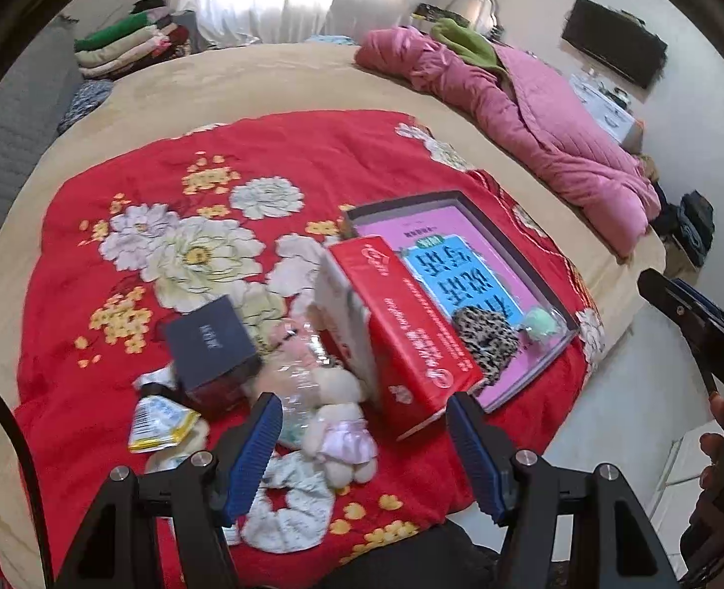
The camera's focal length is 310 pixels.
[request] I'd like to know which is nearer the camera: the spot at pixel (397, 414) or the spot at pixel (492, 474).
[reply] The spot at pixel (492, 474)
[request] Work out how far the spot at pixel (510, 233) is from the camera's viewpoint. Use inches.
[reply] 18.7 in
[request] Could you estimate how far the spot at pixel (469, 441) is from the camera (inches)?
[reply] 3.4 in
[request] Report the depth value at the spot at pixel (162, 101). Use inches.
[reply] 25.2 in
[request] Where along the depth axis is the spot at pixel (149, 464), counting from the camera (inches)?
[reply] 7.7 in
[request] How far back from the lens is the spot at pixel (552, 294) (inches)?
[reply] 15.0 in
